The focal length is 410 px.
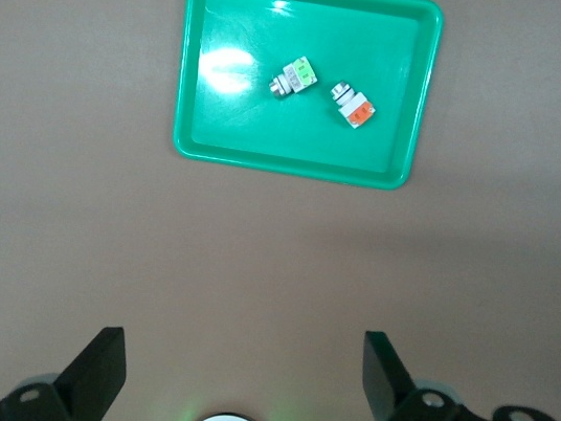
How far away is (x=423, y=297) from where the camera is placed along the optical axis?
64.2 cm

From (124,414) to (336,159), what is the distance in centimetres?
57.4

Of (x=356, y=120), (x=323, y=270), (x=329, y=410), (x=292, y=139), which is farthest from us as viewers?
(x=329, y=410)

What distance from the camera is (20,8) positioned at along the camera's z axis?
551mm

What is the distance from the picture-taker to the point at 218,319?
661 mm

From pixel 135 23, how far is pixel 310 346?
0.556 m

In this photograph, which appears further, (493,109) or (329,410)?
(329,410)

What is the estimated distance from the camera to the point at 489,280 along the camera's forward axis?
0.632 meters

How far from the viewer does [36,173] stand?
60.8 centimetres

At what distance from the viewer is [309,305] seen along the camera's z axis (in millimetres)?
651

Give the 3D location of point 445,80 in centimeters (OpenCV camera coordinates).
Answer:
(22.9, -18.1, 56.2)

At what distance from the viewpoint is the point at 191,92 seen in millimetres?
567

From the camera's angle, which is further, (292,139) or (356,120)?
(292,139)

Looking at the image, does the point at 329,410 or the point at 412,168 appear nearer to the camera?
the point at 412,168

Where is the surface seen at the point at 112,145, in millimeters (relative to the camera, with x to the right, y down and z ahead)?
(-251, -98, 595)

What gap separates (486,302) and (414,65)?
0.378m

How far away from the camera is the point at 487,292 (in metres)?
0.637

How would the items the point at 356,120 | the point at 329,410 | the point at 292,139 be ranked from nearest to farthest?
1. the point at 356,120
2. the point at 292,139
3. the point at 329,410

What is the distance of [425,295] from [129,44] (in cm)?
57.9

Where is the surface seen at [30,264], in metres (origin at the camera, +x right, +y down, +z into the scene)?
(-0.405, 0.088, 0.646)

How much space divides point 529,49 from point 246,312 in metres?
0.559

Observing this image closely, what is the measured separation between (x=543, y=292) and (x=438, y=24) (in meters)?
0.435

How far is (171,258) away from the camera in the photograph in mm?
637
